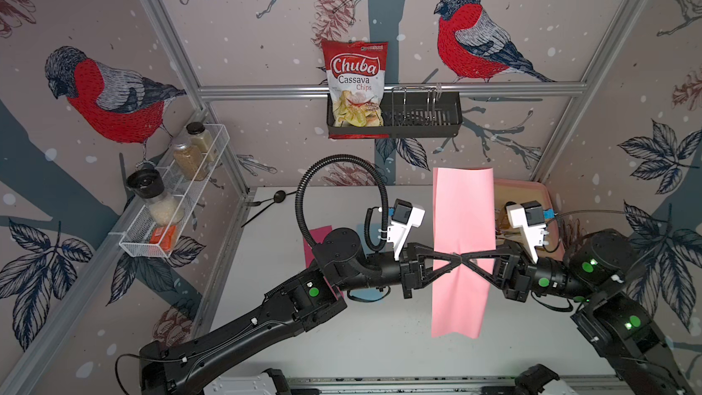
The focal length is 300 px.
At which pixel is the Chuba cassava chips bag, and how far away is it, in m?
(355, 72), 0.832 m
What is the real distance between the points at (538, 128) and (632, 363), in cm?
90.7
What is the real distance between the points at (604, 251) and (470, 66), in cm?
72.3
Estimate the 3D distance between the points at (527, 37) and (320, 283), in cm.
88.6
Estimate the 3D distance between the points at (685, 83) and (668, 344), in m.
0.591
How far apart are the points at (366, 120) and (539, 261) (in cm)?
60.2
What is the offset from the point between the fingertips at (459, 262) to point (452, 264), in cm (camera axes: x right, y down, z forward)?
-1.2, 0.3, -0.1
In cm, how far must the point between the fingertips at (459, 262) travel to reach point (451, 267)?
1.6
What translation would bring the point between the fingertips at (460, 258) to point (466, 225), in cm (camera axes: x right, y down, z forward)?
0.2, -5.7, -2.8
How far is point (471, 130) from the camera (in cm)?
111.6
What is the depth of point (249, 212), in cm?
116.7
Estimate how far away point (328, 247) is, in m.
0.443
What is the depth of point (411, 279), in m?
0.463
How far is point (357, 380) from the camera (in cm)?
80.4
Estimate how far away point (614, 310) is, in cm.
43.6
